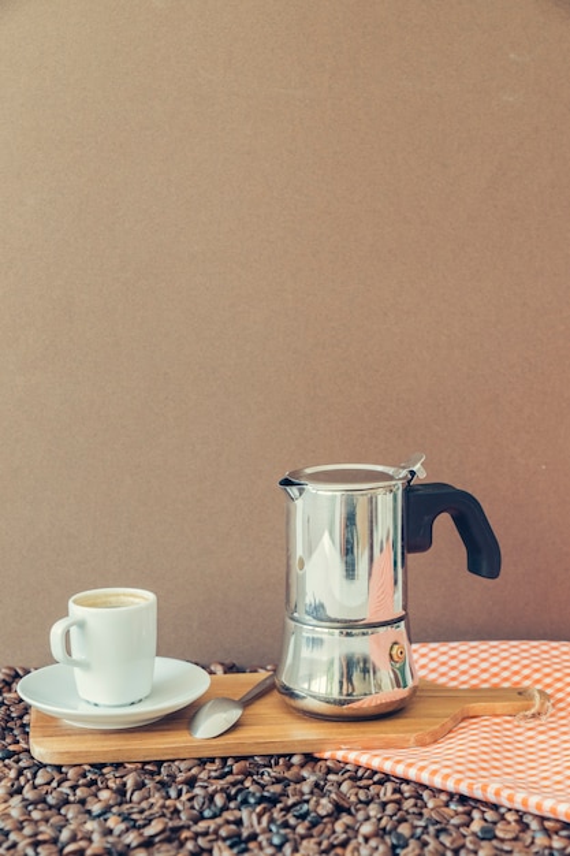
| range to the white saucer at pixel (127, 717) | 36 in. |
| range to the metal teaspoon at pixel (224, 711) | 36 in. |
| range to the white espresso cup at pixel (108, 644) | 36 in. |
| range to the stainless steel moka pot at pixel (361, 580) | 36 in. |
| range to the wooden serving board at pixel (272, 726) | 36 in. |
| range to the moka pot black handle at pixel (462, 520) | 38 in. |
